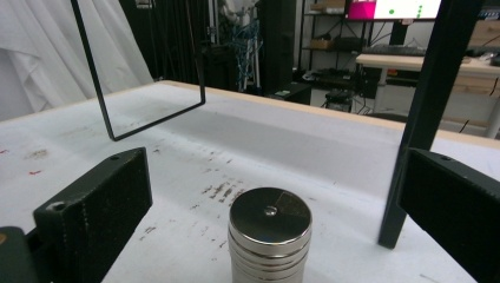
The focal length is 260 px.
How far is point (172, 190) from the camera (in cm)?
26.7
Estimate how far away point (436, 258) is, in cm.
19.0
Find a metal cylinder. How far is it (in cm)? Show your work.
Pixel: (269, 214)
Edges: (228, 235), (310, 235)
Size in pixels = 310 - 228 = 82 px
Actual size ≈ 3.8 cm
Distance from the camera = focal length × actual size / size in pixels = 260 × 3.8 / 82 = 12.0 cm
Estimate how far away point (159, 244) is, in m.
0.204
